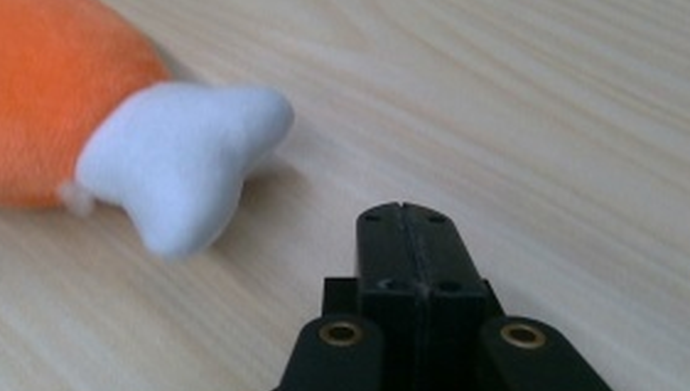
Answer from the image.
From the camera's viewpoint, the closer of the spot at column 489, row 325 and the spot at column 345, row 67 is the spot at column 489, row 325.
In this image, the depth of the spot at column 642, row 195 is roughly 15 cm.
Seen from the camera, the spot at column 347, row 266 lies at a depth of 14 cm.
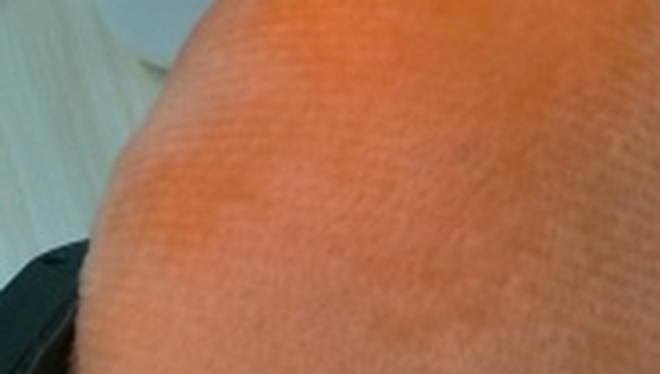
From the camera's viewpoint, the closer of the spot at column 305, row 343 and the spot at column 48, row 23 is the spot at column 305, row 343.
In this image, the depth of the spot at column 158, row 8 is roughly 25 cm.
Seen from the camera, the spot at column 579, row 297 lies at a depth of 6 cm.
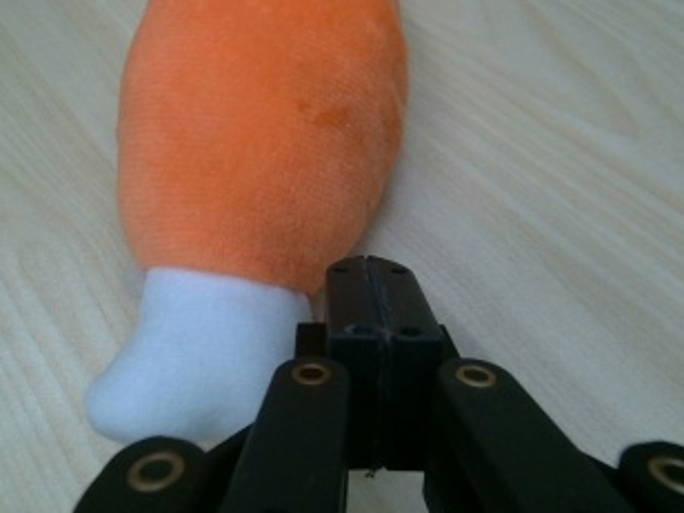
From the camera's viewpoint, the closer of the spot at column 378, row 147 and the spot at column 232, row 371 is the spot at column 232, row 371.
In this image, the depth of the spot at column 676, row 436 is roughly 12 cm.
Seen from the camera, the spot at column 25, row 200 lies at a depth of 14 cm.
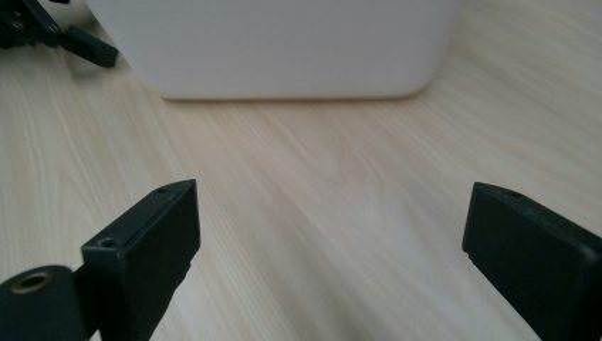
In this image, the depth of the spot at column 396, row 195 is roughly 21 cm.
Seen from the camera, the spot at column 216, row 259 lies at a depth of 19 cm.
